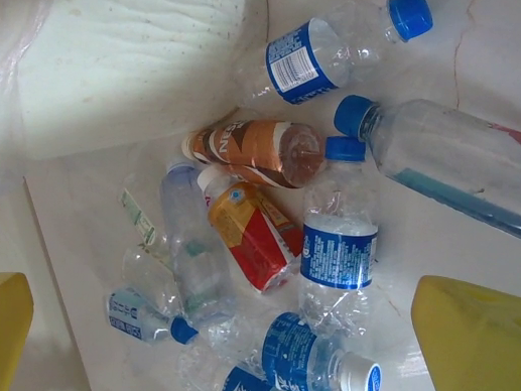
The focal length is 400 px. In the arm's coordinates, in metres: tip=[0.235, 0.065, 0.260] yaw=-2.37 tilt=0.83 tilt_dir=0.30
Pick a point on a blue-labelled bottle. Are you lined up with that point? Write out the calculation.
Blue-labelled bottle: at (475, 164)
Spot straight below the gripper: (457, 178)
Gap right in the picture ≈ 0.008 m
Gap up in the picture ≈ 0.009 m
Picture right, in the arm's axes = (cos(yaw), sin(yaw)) = (cos(-2.37), sin(-2.37)) = (-0.717, -0.697)
Picture up, in the arm's axes = (-sin(yaw), cos(yaw)) = (0.697, -0.717)
Move = gap right * picture right + gap up * picture up = 0.008 * (-0.717, -0.697) + 0.009 * (0.697, -0.717) = (0.001, -0.012) m
Goal = tip + move = (0.235, 0.065) + (0.001, -0.012) = (0.236, 0.053) m
Distance to move = sqrt(0.001^2 + (-0.012)^2) = 0.012 m
Lined up (within 0.02 m)? 0.012 < 0.02, so yes
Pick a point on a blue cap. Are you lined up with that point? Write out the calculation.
Blue cap: at (410, 13)
Spot straight below the gripper: (457, 178)
Gap right in the picture ≈ -0.035 m
Gap up in the picture ≈ 0.102 m
Picture right, in the arm's axes = (cos(yaw), sin(yaw)) = (cos(-2.37), sin(-2.37)) = (-0.717, -0.697)
Picture up, in the arm's axes = (-sin(yaw), cos(yaw)) = (0.697, -0.717)
Move = gap right * picture right + gap up * picture up = -0.035 * (-0.717, -0.697) + 0.102 * (0.697, -0.717) = (0.096, -0.049) m
Goal = tip + move = (0.235, 0.065) + (0.096, -0.049) = (0.331, 0.016) m
Distance to move = sqrt(0.096^2 + (-0.049)^2) = 0.108 m
Lined up (within 0.02 m)? 0.108 >= 0.02, so no
